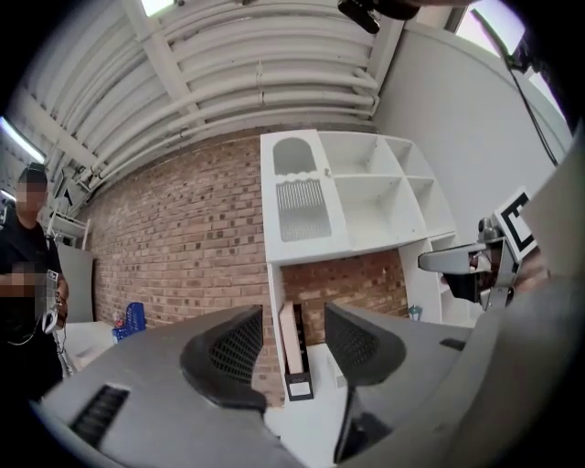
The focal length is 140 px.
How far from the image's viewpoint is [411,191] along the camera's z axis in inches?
21.28

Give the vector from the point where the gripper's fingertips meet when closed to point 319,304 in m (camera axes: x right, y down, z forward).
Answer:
(0.135, 0.338, 0.592)

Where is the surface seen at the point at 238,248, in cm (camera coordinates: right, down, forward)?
(-33.4, 8.7, 79.9)

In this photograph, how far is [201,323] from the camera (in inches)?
2.60

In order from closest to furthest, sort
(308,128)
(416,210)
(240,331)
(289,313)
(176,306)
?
(240,331)
(289,313)
(416,210)
(176,306)
(308,128)

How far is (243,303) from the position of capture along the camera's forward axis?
70.8cm

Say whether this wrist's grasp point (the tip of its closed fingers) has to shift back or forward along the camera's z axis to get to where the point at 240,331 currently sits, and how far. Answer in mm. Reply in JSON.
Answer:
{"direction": "back", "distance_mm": 31}

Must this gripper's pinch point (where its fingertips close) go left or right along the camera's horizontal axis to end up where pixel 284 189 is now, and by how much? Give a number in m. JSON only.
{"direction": "left", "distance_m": 0.043}

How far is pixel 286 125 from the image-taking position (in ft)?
3.697

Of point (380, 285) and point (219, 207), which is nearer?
point (380, 285)

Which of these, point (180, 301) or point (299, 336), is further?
point (180, 301)

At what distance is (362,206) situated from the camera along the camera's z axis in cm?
78.4

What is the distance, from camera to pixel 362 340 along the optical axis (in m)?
0.066

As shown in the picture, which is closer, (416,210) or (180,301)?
(416,210)

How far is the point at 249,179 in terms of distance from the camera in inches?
36.78

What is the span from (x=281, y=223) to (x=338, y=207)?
22.2 cm

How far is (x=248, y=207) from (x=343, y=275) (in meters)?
0.728

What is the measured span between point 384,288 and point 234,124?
181.6cm

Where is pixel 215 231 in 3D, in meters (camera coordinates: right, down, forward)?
(-0.507, -0.014, 0.826)

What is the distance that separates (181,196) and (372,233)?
139.9 centimetres

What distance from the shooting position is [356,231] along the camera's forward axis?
2.425 ft

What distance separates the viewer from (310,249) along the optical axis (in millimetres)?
466

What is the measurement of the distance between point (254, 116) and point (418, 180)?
134.7 centimetres

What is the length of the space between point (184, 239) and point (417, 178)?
1498 millimetres

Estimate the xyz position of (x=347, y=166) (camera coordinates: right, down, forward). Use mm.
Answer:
(378, -467, 867)

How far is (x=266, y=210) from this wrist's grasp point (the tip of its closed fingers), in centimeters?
43.5

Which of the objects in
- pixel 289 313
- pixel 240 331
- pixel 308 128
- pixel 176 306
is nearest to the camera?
pixel 240 331
